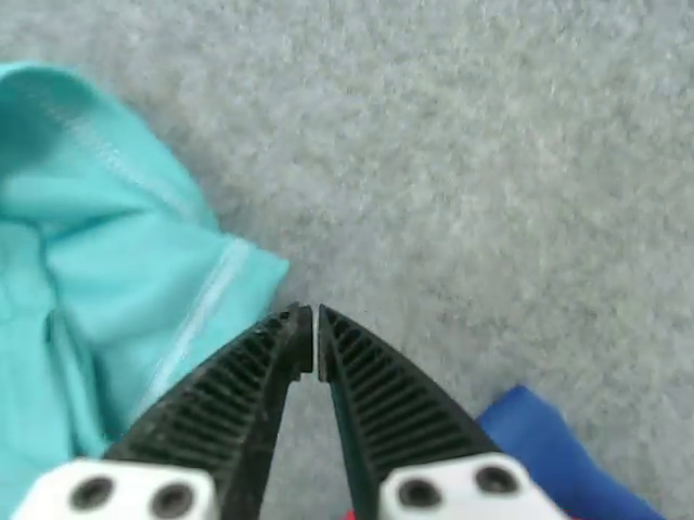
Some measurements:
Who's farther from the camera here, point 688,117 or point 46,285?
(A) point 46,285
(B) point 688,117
B
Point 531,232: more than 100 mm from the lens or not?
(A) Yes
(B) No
A
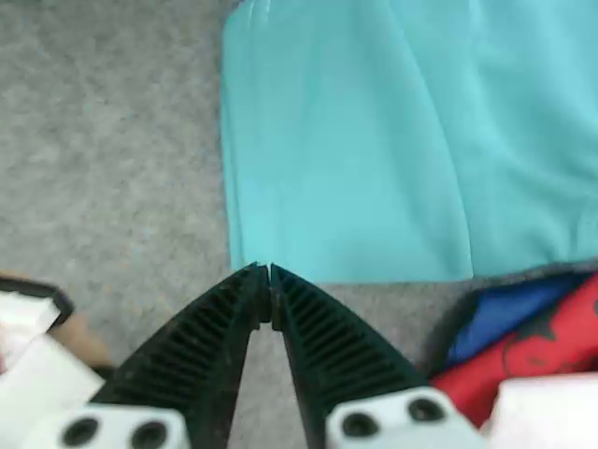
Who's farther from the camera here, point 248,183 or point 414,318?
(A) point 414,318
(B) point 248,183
A
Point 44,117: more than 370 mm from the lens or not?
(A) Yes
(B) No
B
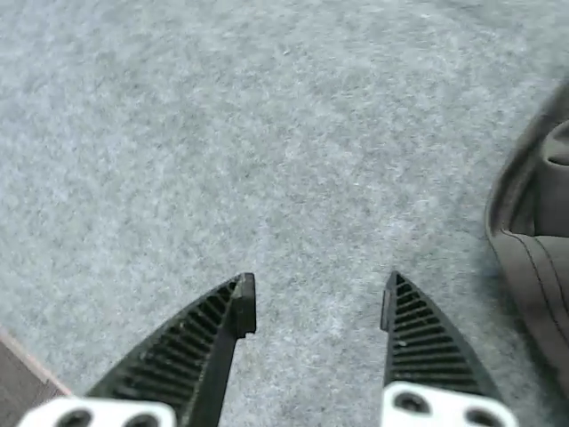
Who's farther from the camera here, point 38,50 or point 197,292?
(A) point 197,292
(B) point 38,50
B
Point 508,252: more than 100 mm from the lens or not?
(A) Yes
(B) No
A
